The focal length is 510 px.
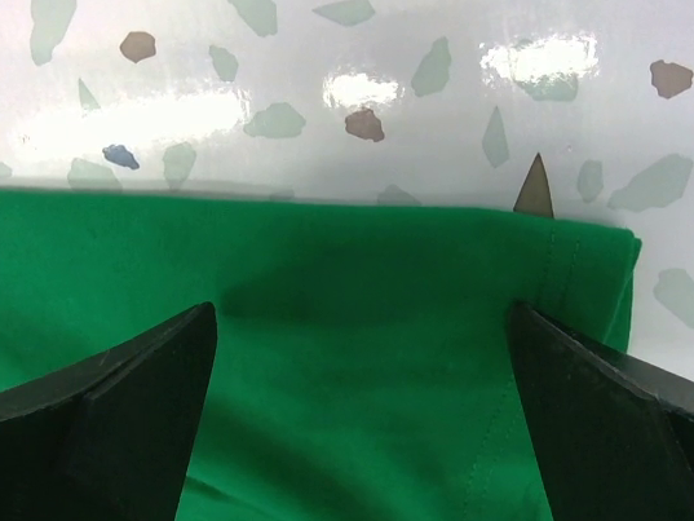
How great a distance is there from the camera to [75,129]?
0.494ft

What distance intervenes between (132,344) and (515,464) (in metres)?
0.127

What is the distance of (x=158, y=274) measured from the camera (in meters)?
0.161

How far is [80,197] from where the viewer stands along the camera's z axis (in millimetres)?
156

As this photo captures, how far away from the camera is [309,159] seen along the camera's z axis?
144mm

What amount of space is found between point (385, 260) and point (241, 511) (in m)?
0.116

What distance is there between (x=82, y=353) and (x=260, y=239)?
78 mm

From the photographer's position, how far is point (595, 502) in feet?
0.304

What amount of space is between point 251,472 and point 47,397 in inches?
4.51

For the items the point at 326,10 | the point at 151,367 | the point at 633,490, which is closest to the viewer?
the point at 633,490

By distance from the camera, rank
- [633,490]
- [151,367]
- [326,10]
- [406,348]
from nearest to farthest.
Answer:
[633,490], [151,367], [326,10], [406,348]

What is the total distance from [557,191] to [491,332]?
0.045 m

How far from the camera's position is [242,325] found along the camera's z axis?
0.535 feet

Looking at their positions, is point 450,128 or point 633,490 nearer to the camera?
point 633,490

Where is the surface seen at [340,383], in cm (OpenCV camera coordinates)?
(-0.2, 4.0, 16.5)

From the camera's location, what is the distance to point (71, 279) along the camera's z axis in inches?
6.53

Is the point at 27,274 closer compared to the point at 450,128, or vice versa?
the point at 450,128

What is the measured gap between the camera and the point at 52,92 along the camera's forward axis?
148 millimetres

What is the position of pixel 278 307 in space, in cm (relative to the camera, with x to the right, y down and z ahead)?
(-2.1, 1.4, 15.9)

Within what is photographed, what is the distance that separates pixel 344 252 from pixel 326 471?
8.3 cm

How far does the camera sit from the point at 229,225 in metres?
0.153

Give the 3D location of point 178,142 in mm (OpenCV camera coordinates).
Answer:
(-48, -34, 148)

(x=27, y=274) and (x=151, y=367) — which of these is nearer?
(x=151, y=367)
